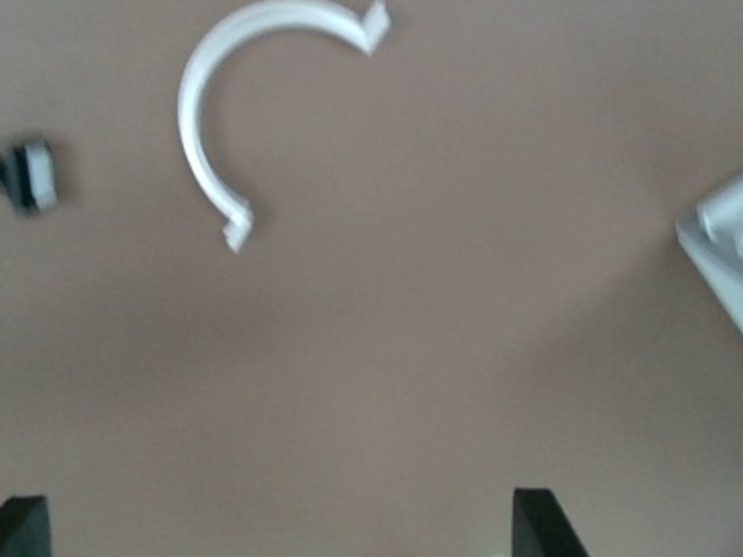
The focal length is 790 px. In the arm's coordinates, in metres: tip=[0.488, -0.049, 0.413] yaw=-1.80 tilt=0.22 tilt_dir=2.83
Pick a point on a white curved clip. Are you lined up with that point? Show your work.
White curved clip: at (285, 13)
Going straight down, the gripper lands at: (329, 125)
Offset right in the picture: about -0.028 m
Offset up in the picture: about 0.079 m
Picture right, in the arm's axes = (cos(yaw), sin(yaw)) = (cos(-1.80), sin(-1.80)) = (-0.227, -0.974)
Picture up, in the arm's axes = (-sin(yaw), cos(yaw)) = (0.974, -0.227)
Move = offset right * picture right + offset up * picture up = -0.028 * (-0.227, -0.974) + 0.079 * (0.974, -0.227) = (0.083, 0.009) m
Goal = tip + move = (0.488, -0.049) + (0.083, 0.009) = (0.571, -0.040) m
Length of the move = sqrt(0.083^2 + 0.009^2) = 0.083 m
Lined up (within 0.02 m)? 0.083 >= 0.02, so no
